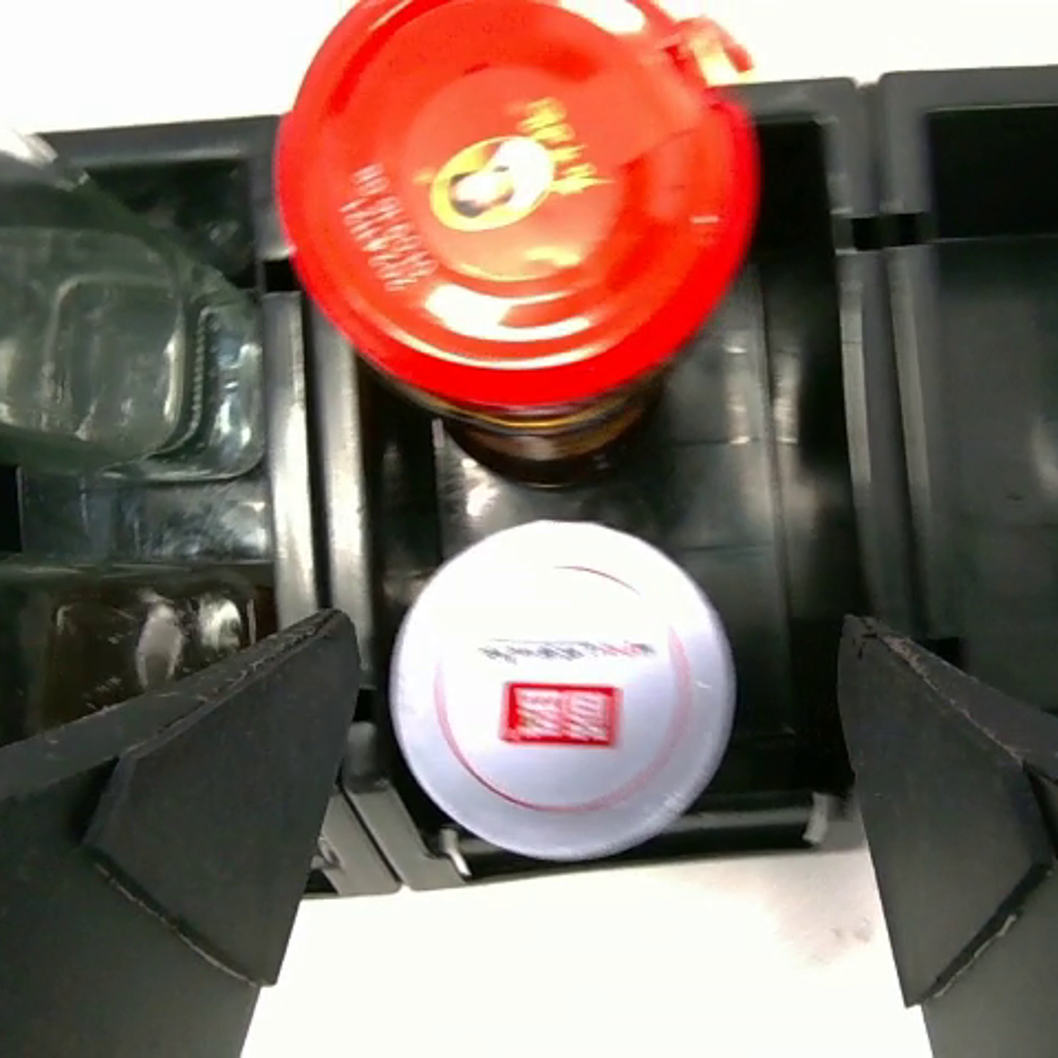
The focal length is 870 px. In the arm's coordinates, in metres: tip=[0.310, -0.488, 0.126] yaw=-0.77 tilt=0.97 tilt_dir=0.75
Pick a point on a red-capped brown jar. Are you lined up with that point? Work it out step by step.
Red-capped brown jar: at (514, 199)
Spot straight below the gripper: (593, 633)
Error right in the image ≈ -0.011 m
Error up in the image ≈ 0.059 m
Image right, in the arm's axes = (cos(yaw), sin(yaw)) = (cos(-0.77), sin(-0.77)) = (0.718, -0.696)
Image up, in the arm's axes = (-sin(yaw), cos(yaw)) = (0.696, 0.718)
Move = error right * image right + error up * image up = -0.011 * (0.718, -0.696) + 0.059 * (0.696, 0.718) = (0.033, 0.050) m
Goal = tip + move = (0.310, -0.488) + (0.033, 0.050) = (0.343, -0.438) m
Distance to move = sqrt(0.033^2 + 0.050^2) = 0.060 m
Lined up (within 0.02 m)? 0.060 >= 0.02, so no
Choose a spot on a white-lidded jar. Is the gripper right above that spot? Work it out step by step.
White-lidded jar: at (558, 715)
Spot straight below the gripper: (593, 633)
Error right in the image ≈ -0.006 m
Error up in the image ≈ -0.014 m
Image right, in the arm's axes = (cos(yaw), sin(yaw)) = (cos(-0.77), sin(-0.77)) = (0.718, -0.696)
Image up, in the arm's axes = (-sin(yaw), cos(yaw)) = (0.696, 0.718)
Move = error right * image right + error up * image up = -0.006 * (0.718, -0.696) + (-0.014) * (0.696, 0.718) = (-0.014, -0.006) m
Goal = tip + move = (0.310, -0.488) + (-0.014, -0.006) = (0.296, -0.494) m
Distance to move = sqrt((-0.014)^2 + (-0.006)^2) = 0.015 m
Lined up (within 0.02 m)? 0.015 < 0.02, so yes
